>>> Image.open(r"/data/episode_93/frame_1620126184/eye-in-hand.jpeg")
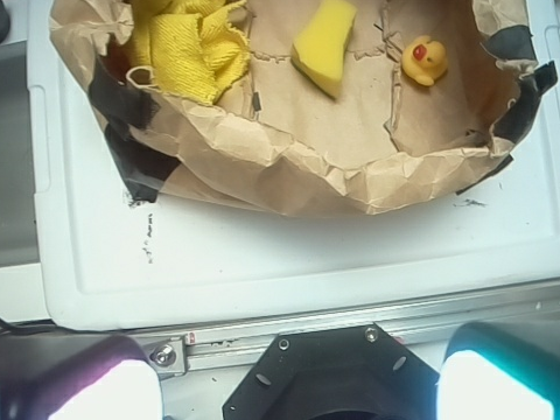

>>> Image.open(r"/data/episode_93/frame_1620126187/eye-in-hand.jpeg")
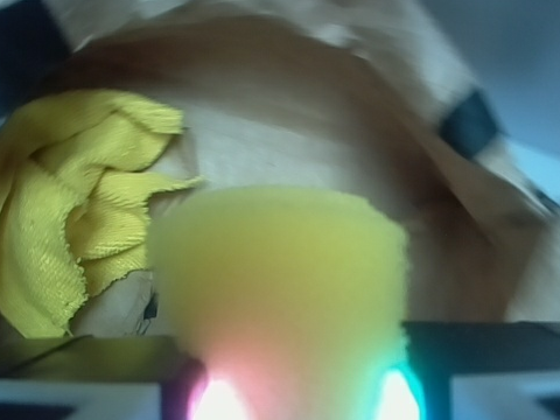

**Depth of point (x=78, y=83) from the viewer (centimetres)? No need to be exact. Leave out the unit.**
16

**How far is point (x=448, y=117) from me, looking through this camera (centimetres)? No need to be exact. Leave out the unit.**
11

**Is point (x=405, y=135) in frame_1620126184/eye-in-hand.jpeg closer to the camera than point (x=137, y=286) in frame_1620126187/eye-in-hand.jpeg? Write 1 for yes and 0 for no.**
0

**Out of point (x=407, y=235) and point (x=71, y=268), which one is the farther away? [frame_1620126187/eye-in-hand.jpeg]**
point (x=407, y=235)

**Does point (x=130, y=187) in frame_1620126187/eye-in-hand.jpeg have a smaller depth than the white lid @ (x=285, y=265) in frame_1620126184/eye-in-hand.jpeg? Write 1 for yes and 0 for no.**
1

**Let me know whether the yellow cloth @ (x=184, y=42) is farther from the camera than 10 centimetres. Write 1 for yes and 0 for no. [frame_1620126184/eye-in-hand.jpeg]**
1

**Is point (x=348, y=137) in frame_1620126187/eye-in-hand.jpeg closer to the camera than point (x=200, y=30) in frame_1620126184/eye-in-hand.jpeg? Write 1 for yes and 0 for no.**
1

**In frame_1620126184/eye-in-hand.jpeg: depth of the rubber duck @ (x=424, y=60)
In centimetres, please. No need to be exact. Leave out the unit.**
26

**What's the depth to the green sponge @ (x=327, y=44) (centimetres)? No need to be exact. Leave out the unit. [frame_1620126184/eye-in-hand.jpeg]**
27

